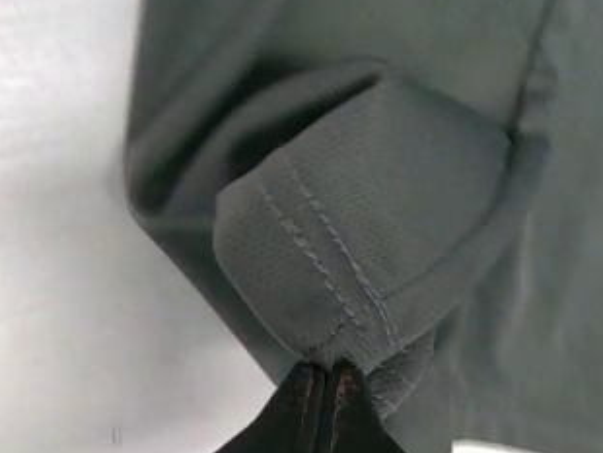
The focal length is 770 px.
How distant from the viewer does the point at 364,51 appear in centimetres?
20.0

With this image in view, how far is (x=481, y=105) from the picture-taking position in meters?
0.21

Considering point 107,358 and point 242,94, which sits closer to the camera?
point 242,94

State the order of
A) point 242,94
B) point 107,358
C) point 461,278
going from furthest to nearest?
point 107,358 > point 242,94 > point 461,278

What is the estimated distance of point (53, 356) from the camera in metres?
0.21

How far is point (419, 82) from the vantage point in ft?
0.66

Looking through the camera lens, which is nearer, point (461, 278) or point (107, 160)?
point (461, 278)

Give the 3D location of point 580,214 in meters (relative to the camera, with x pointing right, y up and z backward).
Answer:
(0.090, 0.004, -0.242)

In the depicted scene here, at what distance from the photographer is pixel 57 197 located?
19.6 centimetres

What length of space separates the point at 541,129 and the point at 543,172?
1.4 centimetres

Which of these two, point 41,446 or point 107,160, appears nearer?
point 107,160

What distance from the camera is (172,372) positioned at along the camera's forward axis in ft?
0.74

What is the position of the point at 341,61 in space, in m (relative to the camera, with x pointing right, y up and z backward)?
(0.010, 0.042, -0.199)

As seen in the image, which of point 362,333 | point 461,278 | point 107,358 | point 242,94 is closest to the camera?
point 362,333

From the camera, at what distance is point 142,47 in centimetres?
18.5

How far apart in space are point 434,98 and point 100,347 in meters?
0.11

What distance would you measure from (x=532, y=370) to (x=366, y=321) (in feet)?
0.47

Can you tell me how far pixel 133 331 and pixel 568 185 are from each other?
139mm

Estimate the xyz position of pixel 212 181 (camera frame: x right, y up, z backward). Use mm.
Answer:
(-22, 11, -193)

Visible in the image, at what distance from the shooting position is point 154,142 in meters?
0.19

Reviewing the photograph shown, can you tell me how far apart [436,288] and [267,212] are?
1.56 inches

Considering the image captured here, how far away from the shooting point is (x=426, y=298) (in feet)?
0.51

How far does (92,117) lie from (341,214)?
7.4cm
